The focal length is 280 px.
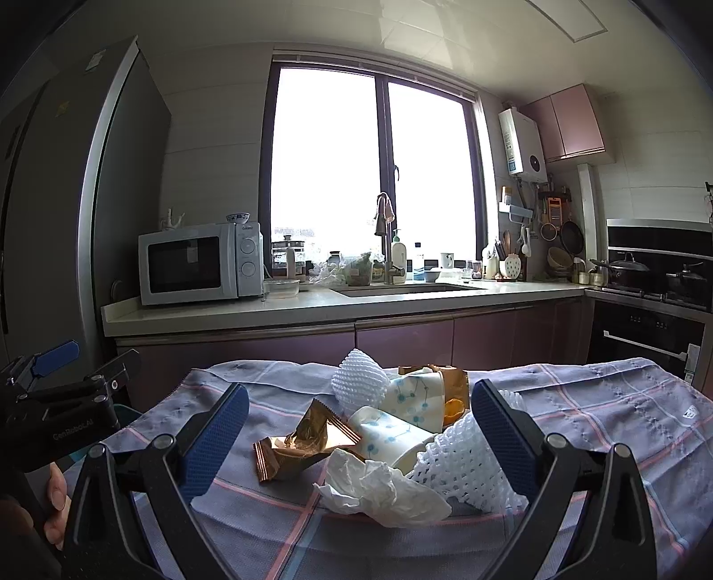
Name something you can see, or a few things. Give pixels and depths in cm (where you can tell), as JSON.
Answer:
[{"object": "white foam fruit net", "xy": [463, 464]}, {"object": "cloth-covered bench", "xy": [601, 401]}, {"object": "crumpled white tissue", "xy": [383, 486], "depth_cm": 16.0}, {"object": "shiny gold wrapper", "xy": [308, 441], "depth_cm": 25.6}]

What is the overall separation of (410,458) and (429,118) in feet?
6.47

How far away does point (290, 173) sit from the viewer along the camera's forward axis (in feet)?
4.24

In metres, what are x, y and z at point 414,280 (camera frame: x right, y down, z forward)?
(0.285, -0.145, 1.369)

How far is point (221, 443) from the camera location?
82mm

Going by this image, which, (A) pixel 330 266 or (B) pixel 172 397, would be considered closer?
(B) pixel 172 397

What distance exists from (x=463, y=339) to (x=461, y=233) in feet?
3.46

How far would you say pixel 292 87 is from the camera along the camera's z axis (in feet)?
3.88

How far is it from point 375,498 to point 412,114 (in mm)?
1944

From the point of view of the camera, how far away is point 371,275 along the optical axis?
4.194 ft

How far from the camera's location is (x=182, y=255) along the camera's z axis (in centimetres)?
75.7

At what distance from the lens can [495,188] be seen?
1546mm

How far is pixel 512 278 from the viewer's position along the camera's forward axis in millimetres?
1550

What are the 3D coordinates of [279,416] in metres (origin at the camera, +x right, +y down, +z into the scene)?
(-0.104, 0.142, 0.334)

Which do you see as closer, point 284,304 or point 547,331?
point 284,304

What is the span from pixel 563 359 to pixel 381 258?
1151mm

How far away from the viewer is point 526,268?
161.8 cm

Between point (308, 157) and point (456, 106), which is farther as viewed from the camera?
point (456, 106)
